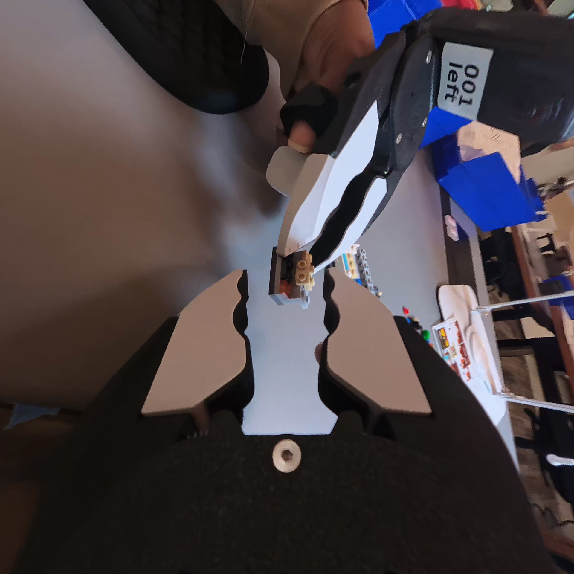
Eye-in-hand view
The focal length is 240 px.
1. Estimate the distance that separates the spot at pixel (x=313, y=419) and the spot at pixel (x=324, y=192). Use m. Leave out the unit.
0.160
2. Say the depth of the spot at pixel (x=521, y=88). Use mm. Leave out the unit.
123
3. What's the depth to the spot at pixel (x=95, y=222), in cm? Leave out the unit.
13.0
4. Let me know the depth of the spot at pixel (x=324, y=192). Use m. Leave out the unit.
0.125
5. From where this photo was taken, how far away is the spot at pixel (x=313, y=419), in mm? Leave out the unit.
183
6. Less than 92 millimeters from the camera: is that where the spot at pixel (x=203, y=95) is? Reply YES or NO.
NO
